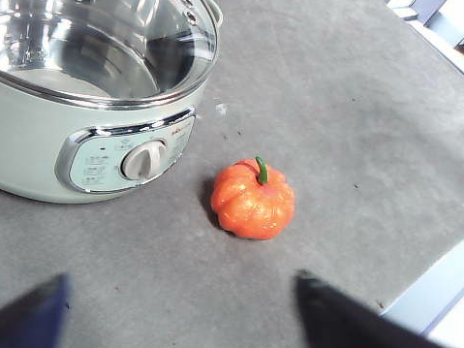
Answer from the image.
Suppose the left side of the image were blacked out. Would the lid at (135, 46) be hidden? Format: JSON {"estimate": "yes"}
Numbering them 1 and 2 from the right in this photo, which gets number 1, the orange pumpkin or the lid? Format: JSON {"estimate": "the orange pumpkin"}
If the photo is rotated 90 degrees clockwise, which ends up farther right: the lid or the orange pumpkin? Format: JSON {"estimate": "the lid"}
